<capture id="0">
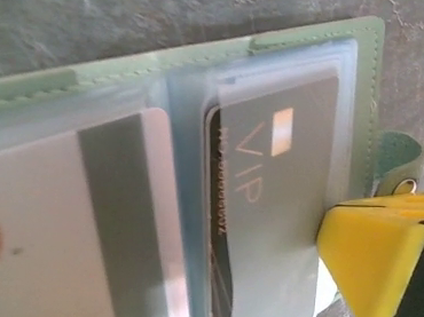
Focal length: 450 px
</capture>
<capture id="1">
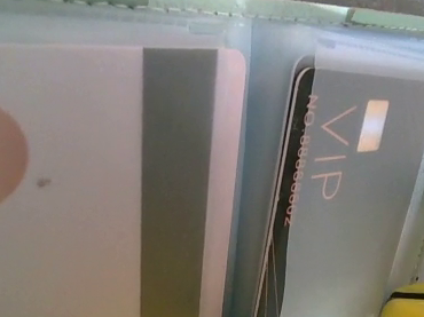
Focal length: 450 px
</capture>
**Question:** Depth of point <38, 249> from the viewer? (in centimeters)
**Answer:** Roughly 6.2 cm

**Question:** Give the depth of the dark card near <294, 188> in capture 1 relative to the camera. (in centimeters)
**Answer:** Roughly 9.1 cm

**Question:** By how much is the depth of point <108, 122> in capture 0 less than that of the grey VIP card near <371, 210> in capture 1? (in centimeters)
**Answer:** 2.6 cm

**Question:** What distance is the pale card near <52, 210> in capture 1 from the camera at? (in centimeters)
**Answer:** Roughly 6.1 cm

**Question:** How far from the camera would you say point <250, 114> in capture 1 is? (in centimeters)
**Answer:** Roughly 8.6 cm

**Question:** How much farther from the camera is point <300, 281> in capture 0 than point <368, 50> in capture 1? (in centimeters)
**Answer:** 4.6 cm

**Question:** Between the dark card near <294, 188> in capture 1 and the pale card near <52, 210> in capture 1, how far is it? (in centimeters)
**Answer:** Roughly 4.8 cm

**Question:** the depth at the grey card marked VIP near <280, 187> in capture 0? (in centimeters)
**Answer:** Roughly 11.9 cm

